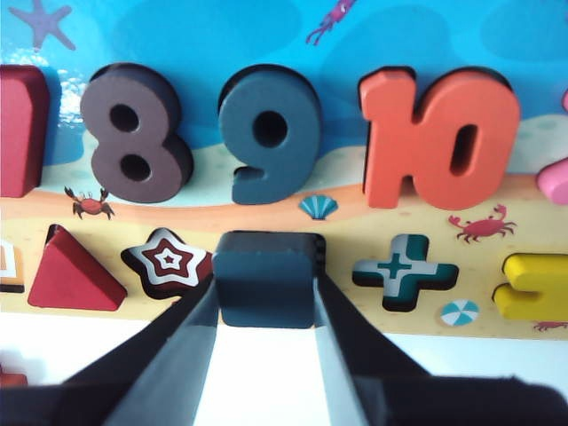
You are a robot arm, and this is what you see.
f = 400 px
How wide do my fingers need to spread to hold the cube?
30 millimetres.
